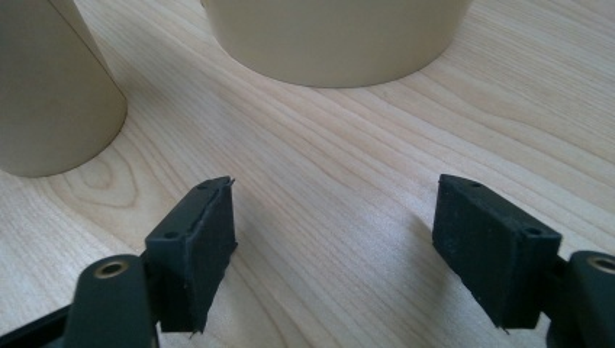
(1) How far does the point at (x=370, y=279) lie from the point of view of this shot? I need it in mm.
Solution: 100 millimeters
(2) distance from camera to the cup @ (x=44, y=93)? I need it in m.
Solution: 0.096 meters
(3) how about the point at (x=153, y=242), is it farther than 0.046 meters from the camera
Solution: yep
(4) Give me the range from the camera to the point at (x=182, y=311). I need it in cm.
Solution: 6.3 centimeters
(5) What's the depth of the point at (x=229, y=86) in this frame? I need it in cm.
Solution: 14.2 centimeters
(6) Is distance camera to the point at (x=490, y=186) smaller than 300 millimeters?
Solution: yep
